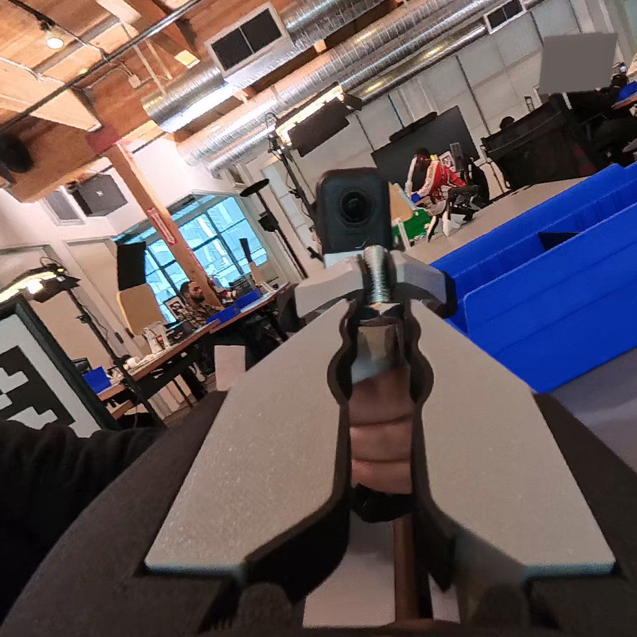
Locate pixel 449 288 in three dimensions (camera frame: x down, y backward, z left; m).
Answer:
(-0.013, -0.213, -0.063)

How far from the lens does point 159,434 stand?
1.454 feet

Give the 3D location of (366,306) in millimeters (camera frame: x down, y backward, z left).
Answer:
(-3, -143, -16)

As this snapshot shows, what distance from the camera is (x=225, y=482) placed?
0.08 metres

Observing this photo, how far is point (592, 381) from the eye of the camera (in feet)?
1.02

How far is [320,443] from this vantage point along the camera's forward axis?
0.08m

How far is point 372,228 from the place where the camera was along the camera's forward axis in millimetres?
288

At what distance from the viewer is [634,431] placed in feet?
0.80

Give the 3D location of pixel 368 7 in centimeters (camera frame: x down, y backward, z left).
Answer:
(-277.9, -435.0, -50.3)

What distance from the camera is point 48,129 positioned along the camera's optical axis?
511.5 cm

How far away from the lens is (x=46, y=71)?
434.2 centimetres

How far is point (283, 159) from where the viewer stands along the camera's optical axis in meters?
1.76
